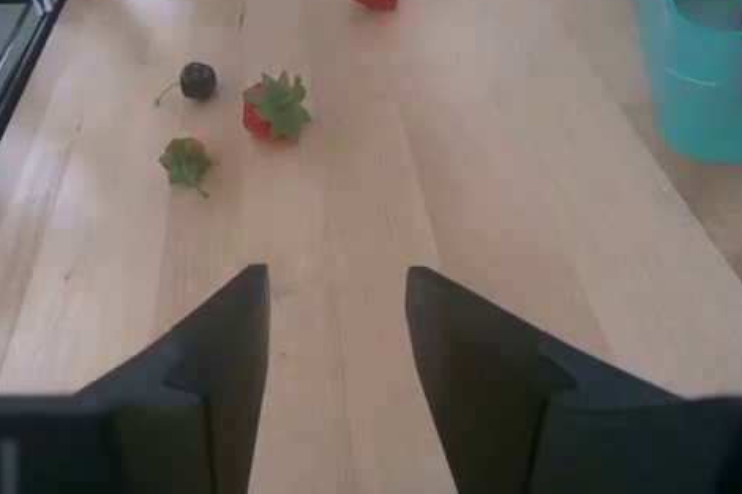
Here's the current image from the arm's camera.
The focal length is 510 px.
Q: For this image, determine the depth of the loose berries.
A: About 0.278 meters
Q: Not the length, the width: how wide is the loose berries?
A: About 0.033 meters
